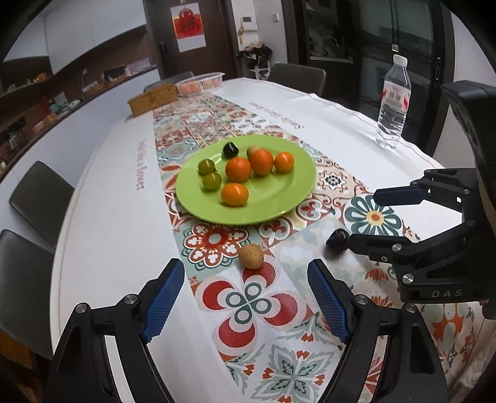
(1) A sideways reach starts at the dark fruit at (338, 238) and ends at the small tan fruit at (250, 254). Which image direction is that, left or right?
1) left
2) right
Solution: 1) left
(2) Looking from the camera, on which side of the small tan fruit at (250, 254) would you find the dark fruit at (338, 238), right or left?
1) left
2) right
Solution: 2) right
